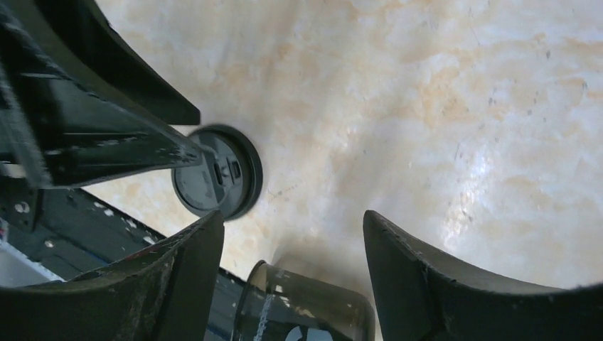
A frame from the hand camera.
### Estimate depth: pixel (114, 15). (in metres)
0.298 metres

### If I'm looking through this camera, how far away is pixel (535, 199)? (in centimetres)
21.0 centimetres

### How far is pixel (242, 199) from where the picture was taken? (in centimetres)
26.4 centimetres

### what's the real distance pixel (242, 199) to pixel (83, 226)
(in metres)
0.219 metres

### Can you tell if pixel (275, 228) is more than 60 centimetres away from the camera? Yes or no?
no

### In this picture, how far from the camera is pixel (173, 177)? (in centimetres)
28.3 centimetres

